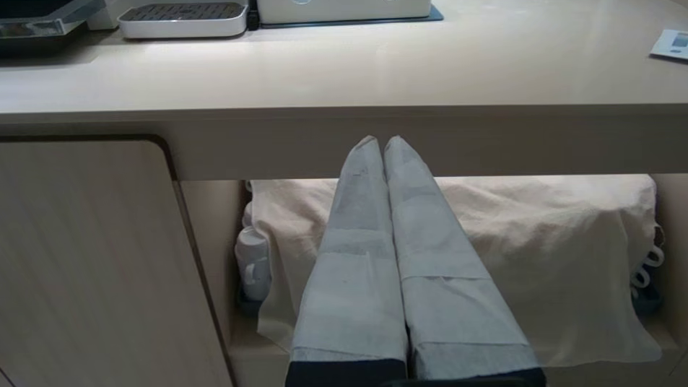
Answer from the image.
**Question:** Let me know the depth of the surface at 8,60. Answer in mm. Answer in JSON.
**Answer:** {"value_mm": 642}

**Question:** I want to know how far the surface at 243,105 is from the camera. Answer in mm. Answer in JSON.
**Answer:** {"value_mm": 520}

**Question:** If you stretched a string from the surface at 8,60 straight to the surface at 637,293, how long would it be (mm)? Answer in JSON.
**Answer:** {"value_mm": 1093}

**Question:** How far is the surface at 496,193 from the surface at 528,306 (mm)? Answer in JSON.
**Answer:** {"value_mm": 206}

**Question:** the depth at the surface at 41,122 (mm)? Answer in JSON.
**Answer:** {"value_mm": 521}

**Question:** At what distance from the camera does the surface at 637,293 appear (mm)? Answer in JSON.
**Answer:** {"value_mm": 866}

